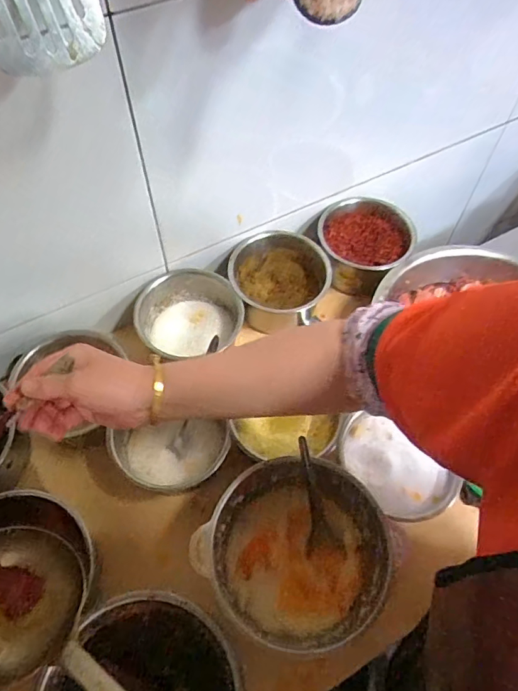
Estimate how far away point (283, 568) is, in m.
0.470
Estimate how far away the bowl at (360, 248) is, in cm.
73.0
